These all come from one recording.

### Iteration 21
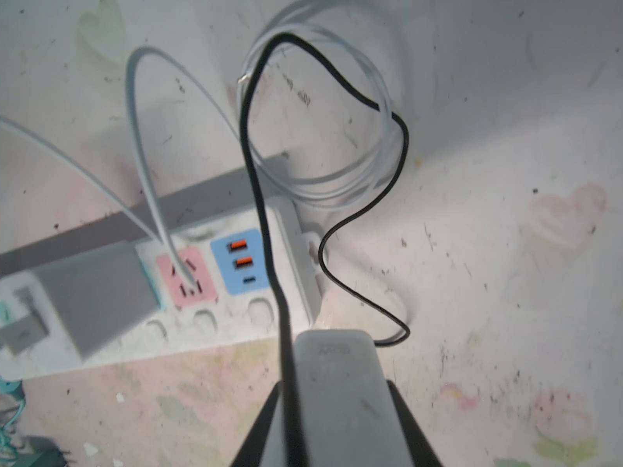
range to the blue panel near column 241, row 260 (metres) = 0.162
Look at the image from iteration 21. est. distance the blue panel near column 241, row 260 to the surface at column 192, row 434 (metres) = 0.203

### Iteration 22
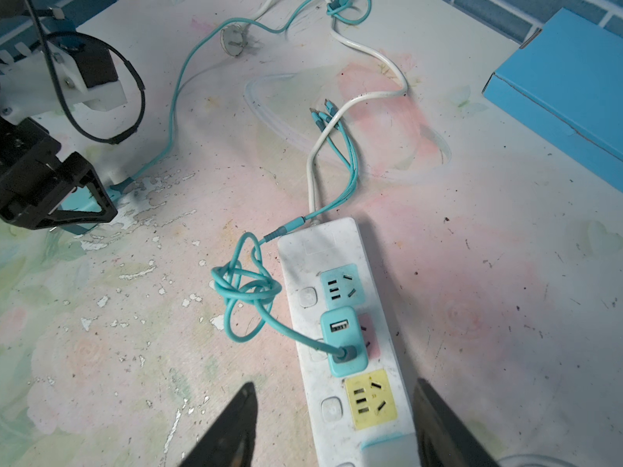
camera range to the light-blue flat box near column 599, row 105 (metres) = 0.252
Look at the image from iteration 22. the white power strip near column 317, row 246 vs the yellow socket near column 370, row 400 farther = white power strip
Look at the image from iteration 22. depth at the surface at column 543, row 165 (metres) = 0.270
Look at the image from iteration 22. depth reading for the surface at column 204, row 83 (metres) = 0.381
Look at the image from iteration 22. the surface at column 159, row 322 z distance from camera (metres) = 0.275
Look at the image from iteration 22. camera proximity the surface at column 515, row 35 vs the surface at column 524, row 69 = surface at column 524, row 69
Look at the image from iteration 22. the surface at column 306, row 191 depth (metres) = 0.302
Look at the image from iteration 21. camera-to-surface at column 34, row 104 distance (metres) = 0.208
